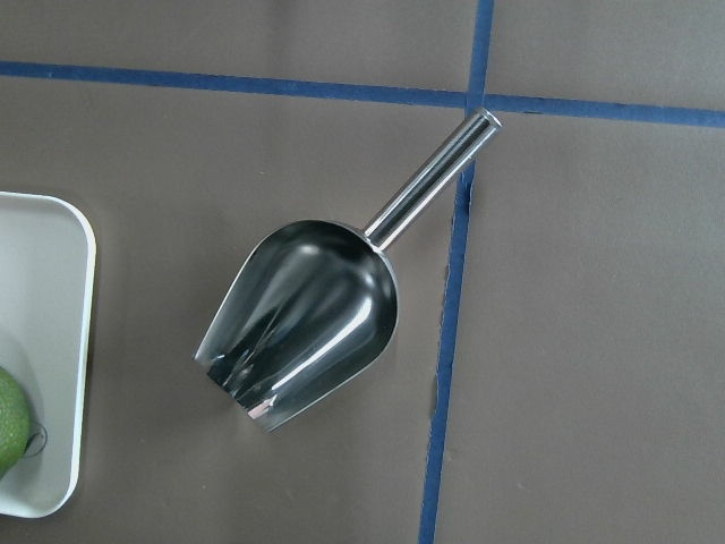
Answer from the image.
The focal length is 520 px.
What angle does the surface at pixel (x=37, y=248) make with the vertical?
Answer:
about 89°
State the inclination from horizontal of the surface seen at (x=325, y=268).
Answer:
about 9°
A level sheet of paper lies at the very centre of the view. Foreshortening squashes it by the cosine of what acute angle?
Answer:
about 7°
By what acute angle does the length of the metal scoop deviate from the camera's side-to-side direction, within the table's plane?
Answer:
about 46°
